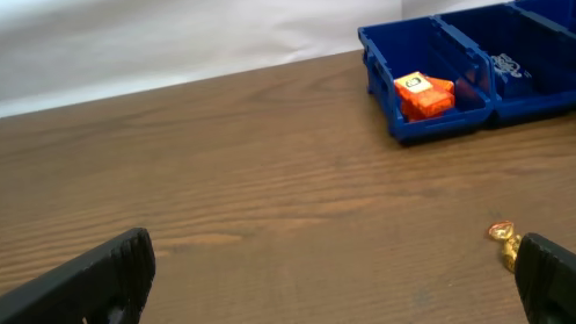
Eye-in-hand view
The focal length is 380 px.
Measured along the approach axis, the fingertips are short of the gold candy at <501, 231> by 153 millimeters.
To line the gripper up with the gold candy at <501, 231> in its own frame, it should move 123 millimeters to the right and 132 millimeters down.
